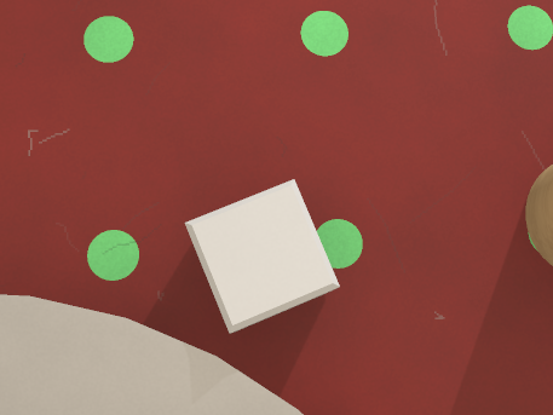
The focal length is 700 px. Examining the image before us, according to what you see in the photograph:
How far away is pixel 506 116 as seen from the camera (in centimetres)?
18.8

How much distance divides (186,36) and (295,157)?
44 millimetres

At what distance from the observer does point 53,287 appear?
17.9 cm

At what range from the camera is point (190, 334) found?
17.7 cm

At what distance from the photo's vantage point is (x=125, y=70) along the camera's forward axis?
0.618 feet

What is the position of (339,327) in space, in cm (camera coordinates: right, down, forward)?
(1.6, 3.1, 17.8)

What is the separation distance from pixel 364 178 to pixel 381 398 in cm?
5.7

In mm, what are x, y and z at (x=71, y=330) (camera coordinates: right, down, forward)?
(-46, 28, 160)

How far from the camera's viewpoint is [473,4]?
7.60 inches

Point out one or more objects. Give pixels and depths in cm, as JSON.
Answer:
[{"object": "block", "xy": [261, 255], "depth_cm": 15.4}]

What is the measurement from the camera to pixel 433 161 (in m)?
0.186

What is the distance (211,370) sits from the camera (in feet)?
0.518

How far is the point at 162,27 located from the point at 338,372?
0.336ft

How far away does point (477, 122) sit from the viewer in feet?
0.615
